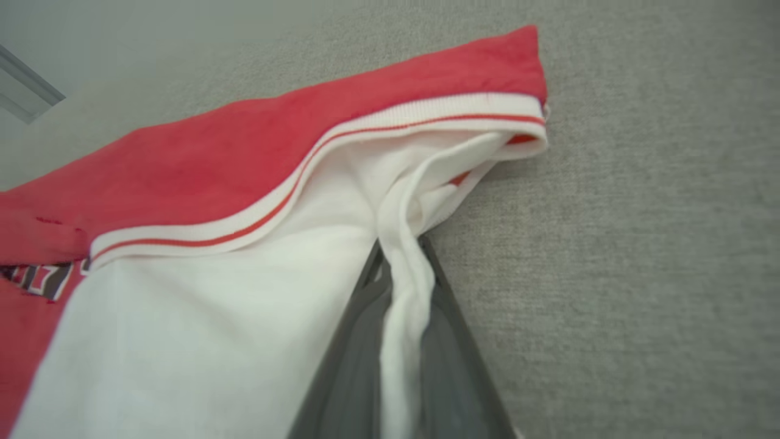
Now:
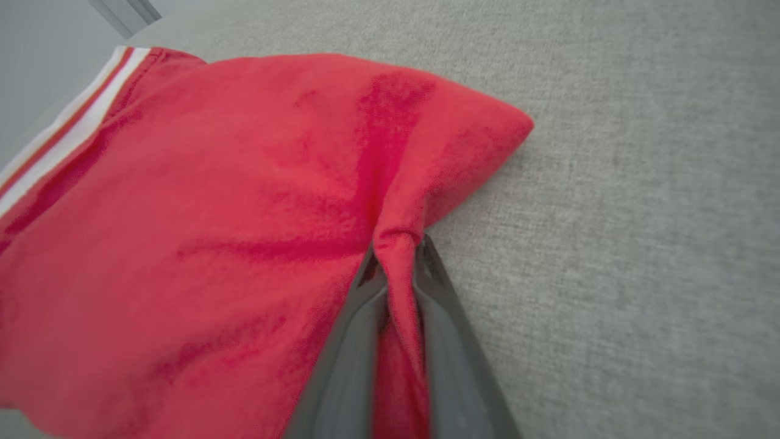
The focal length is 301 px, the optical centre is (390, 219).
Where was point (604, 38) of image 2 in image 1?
[344, 62]
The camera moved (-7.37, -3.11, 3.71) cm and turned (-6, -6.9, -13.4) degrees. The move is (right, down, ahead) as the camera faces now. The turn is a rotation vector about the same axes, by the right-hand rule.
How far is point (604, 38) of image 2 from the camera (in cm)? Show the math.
In image 1: (344, 62)
Lens distortion: small
Without the rotation = (344, 62) rotated by (6, 6.9, 13.4) degrees = (422, 18)
Shift in x = 422 - 604 = -182 px
Pixels from centre = 422 - 390 = 32 px
Depth = (focal length * move right - pixels from centre * move ahead) / shift = (301 * (-7.37) - 32 * 3.71) / (-182) = (-2218.37 - 118.72) / (-182) = -2337.09 / (-182) = 12.8 cm
